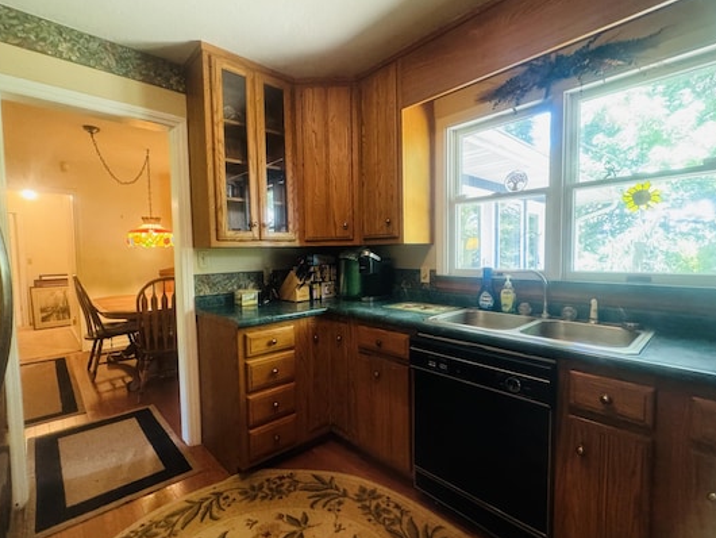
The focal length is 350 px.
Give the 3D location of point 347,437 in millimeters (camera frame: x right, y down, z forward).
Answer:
(-70, 1072, 2195)

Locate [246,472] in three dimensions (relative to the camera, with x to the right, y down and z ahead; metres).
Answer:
(-0.65, 1.18, 1.98)

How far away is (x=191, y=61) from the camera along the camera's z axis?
2.15 metres

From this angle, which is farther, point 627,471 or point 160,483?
point 160,483

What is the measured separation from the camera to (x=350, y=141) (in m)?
2.41

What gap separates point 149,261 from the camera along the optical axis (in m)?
5.47

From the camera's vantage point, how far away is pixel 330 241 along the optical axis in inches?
97.6

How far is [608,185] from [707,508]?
1.32 m

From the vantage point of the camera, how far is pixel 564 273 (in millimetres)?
1872

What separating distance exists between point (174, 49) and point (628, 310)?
281cm

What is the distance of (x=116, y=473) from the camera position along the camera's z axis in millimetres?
1976

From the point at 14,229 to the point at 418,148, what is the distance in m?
6.93

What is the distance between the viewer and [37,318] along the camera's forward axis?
5.46 metres

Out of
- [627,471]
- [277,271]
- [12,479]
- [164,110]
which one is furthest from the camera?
[277,271]

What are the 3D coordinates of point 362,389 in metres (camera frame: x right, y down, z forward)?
(0.02, 0.73, 2.08)

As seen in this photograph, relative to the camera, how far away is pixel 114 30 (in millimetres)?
1849

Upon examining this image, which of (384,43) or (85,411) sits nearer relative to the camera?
(384,43)

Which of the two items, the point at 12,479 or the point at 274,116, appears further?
the point at 274,116

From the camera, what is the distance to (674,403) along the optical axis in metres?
1.09

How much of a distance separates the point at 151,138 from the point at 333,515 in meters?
3.89

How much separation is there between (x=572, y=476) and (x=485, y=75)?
5.86ft

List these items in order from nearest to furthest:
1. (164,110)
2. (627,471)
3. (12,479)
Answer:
(627,471) → (12,479) → (164,110)

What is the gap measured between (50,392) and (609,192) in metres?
4.53
